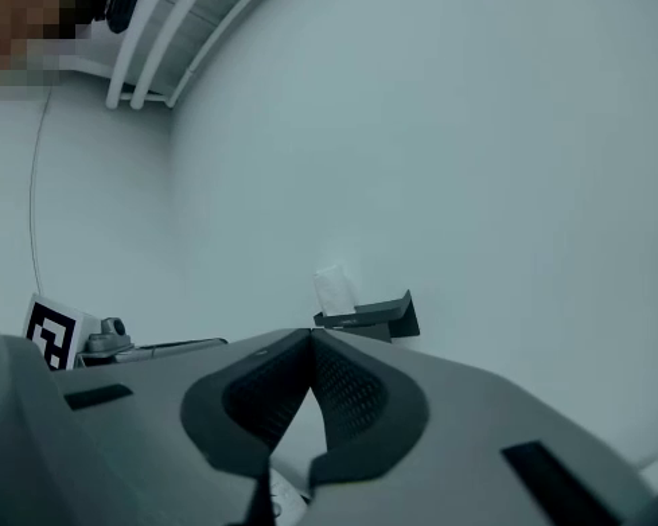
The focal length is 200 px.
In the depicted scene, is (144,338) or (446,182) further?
(144,338)

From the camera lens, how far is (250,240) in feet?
2.090

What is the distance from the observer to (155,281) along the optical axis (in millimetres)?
899

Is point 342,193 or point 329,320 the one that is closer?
point 329,320

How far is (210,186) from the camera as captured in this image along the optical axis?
2.458 feet

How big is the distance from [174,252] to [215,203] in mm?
565

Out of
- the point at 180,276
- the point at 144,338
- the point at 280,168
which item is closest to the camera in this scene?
the point at 280,168

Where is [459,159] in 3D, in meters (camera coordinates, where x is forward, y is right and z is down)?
(0.312, 0.247, -0.182)

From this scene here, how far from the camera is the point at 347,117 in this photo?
40.7cm

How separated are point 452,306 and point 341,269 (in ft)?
0.802

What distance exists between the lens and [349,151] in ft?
1.381

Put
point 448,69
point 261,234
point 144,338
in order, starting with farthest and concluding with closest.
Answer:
1. point 144,338
2. point 261,234
3. point 448,69

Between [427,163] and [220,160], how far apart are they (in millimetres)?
769

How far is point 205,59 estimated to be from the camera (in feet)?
2.480

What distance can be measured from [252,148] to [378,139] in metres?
0.443

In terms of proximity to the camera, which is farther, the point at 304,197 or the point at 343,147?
the point at 304,197

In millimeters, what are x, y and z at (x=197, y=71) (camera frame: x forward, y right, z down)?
(817, -872, -1234)

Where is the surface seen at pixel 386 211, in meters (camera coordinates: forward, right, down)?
(0.403, 0.120, -0.103)

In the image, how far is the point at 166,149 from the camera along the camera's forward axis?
3.383 feet

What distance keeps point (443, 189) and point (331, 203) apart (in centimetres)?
24.5

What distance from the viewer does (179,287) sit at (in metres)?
1.005

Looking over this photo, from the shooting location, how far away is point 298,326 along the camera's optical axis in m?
0.572

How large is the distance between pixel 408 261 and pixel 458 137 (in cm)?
25.9
